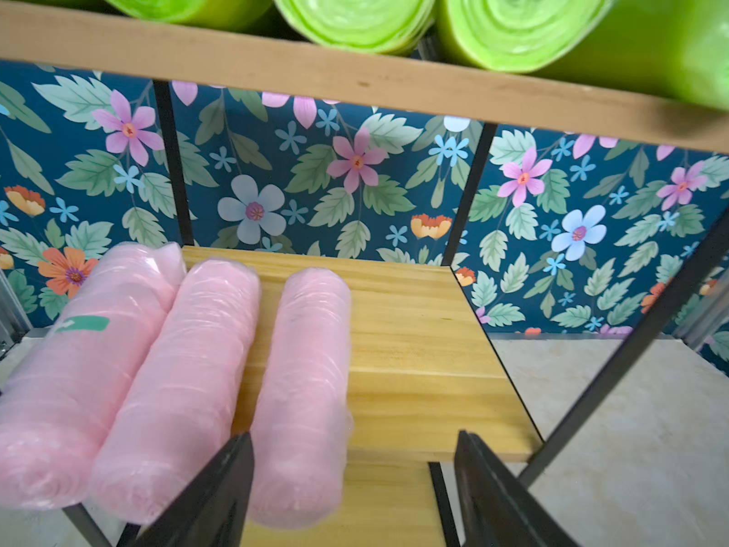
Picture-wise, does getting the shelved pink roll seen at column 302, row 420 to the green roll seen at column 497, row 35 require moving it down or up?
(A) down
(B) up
B

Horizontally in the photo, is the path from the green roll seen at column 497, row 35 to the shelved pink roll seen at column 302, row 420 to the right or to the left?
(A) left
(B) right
A

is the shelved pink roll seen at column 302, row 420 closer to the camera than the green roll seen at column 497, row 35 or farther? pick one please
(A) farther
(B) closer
A

